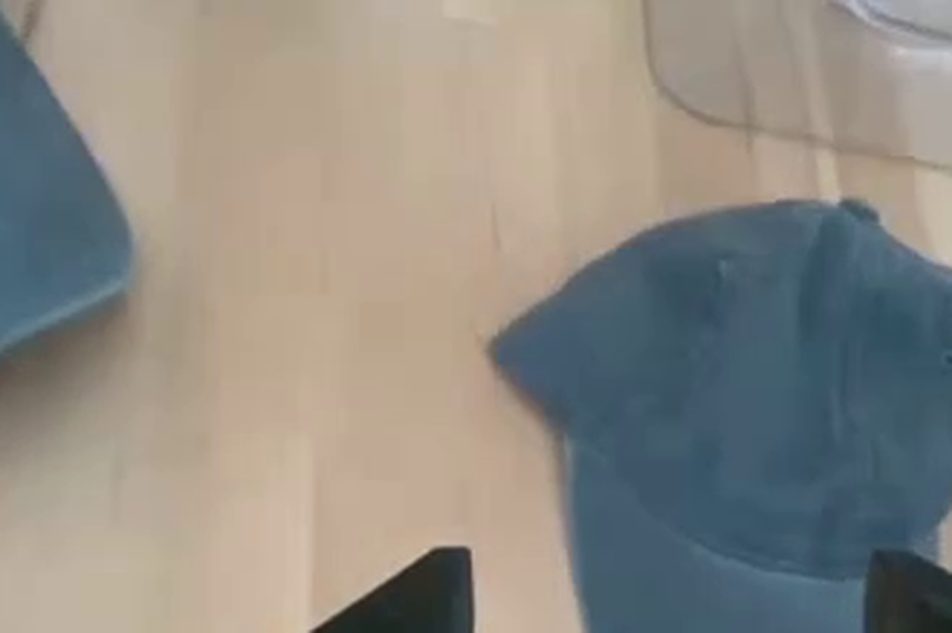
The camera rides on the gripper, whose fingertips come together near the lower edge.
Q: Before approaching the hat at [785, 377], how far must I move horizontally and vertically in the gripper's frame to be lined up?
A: Right 54 millimetres; down 34 millimetres
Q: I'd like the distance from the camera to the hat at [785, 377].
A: 318 millimetres
